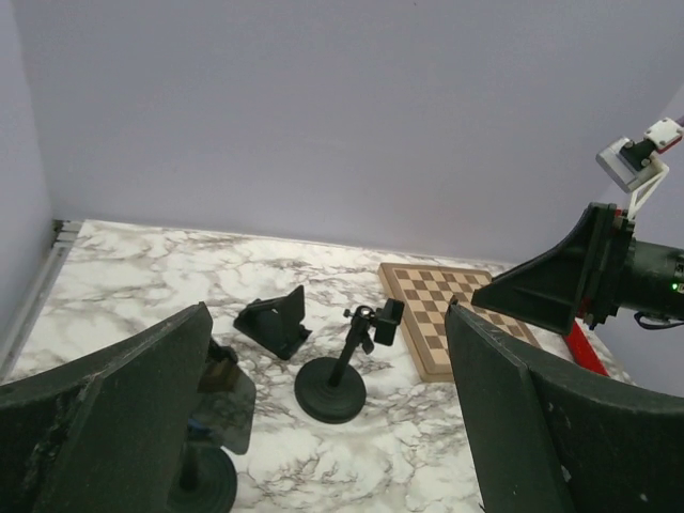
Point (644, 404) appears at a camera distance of six centimetres.
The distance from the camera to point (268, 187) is eighty-four centimetres.
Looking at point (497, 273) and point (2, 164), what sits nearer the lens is point (2, 164).
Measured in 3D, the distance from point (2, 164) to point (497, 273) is one hundred one centimetres.
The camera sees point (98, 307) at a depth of sixty-five centimetres.
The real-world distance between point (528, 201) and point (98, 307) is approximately ninety-two centimetres.
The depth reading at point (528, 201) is one hundred centimetres.
